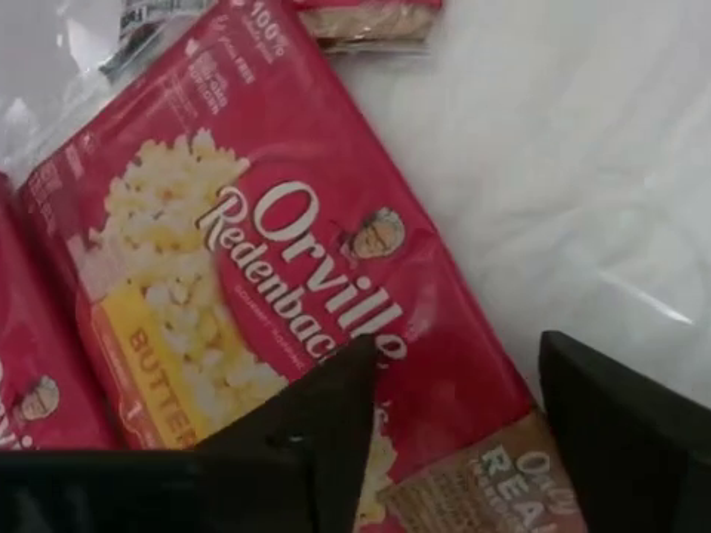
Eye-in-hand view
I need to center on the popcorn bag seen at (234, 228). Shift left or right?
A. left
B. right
A
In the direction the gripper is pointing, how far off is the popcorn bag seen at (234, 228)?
0.6 inches
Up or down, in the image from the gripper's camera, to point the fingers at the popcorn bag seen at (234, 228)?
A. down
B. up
B
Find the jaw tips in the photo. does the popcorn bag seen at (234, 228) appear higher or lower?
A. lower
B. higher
B
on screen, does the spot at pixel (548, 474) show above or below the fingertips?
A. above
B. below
B
